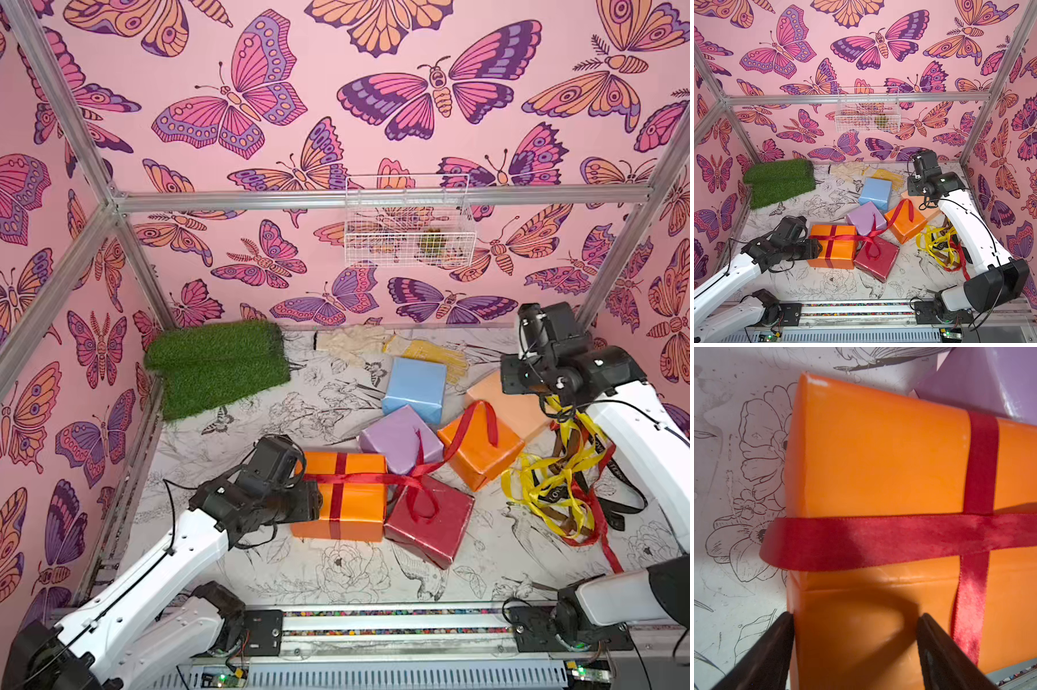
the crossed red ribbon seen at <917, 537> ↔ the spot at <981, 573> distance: 46 mm
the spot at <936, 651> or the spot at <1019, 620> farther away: the spot at <1019, 620>
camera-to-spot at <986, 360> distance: 145 mm
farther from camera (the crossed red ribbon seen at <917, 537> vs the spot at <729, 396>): the spot at <729, 396>
